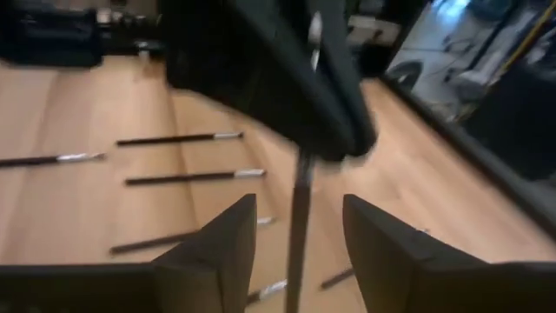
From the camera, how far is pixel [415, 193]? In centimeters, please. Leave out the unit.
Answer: 34.0
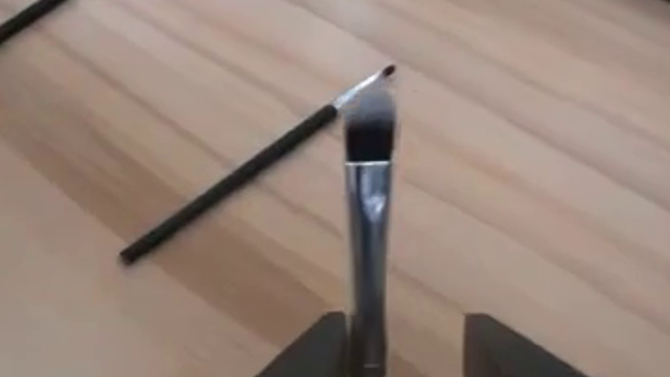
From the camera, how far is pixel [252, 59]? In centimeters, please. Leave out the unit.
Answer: 28.4
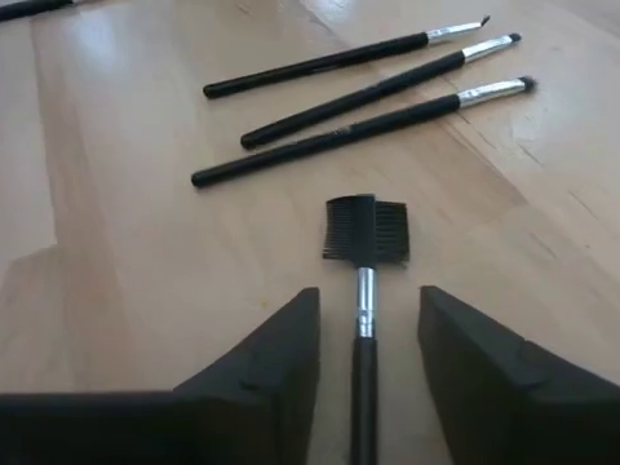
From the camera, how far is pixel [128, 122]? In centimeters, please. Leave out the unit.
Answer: 17.5
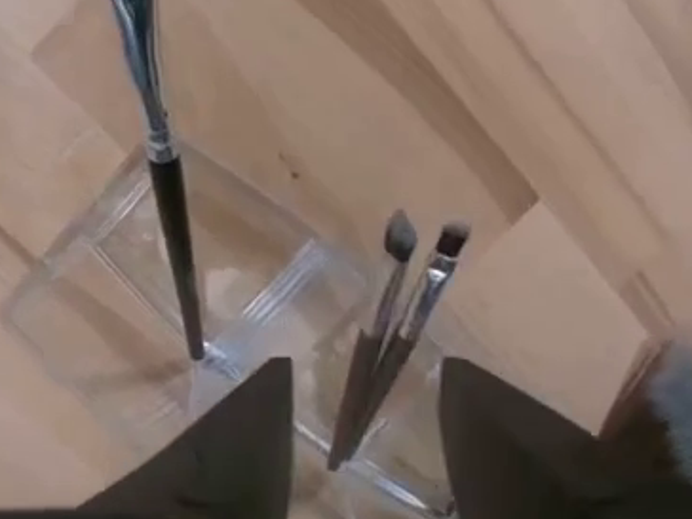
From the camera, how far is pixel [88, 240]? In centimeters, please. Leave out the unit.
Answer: 20.0
